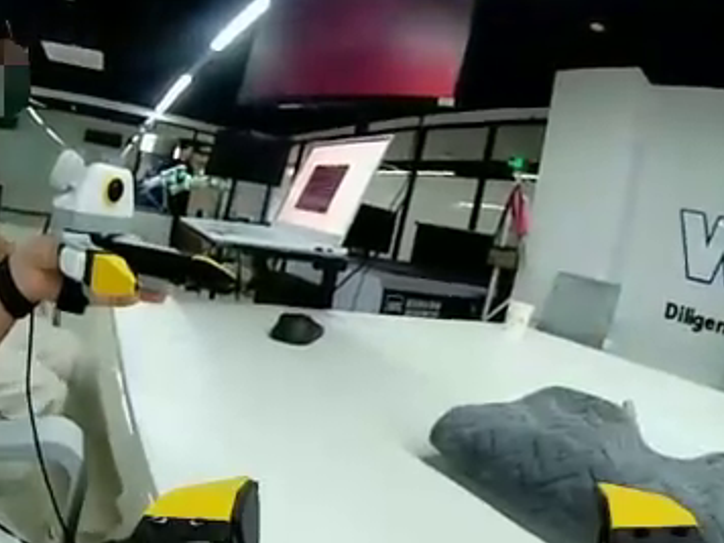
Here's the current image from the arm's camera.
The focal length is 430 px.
Is the surface at (430, 133) at a shallower depth than the surface at (696, 354)? Write 1 for yes and 0 for no.
0
Depth check: which is nearer the camera, the surface at (175, 25) or the surface at (598, 411)? Tell me briefly.
It's the surface at (598, 411).
State how much farther from the camera the surface at (381, 108) is than the surface at (192, 440). Tell me briefly.
Estimated 0.52 metres.
What's the length of the vector from the surface at (381, 108) to the surface at (696, 354)? Tell me briefly.
My estimate is 2.53 metres.
Tell me how far into the scene the surface at (143, 147) sits, measured from the camera. Tell me briefly.
Close to 5.87 metres.
What distance is there between the surface at (143, 147) and the surface at (175, 25)? Tell me briefly.
About 2.69 metres apart.
What's the straight distance from the surface at (430, 133) over to the surface at (192, 440)? Tell me briefly.
Somewhere around 4.97 metres.
